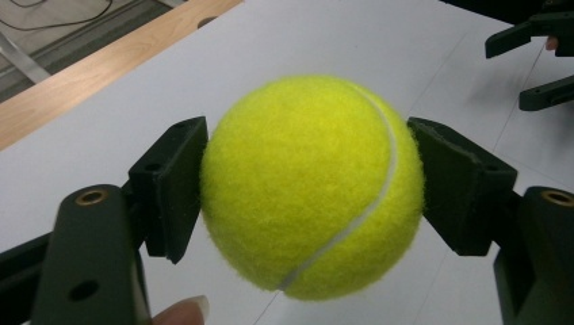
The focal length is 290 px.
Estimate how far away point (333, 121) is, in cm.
8.3
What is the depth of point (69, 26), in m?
1.618
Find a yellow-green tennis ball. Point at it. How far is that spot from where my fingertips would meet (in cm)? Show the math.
Where the fingertips would meet: pixel (299, 149), depth ≈ 10.8 cm
Yellow-green tennis ball: pixel (312, 165), depth ≈ 7.7 cm
Ahead = object depth - fingertip depth = 7.7 - 10.8 = -3.1 cm
Right of the fingertips ≈ 0.2 cm
Down from the fingertips ≈ 0.5 cm
Total distance = √(ahead² + right² + down²) = √((-3.1)² + 0.2² + 0.5²) = 3.1 cm
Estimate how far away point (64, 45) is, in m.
1.528
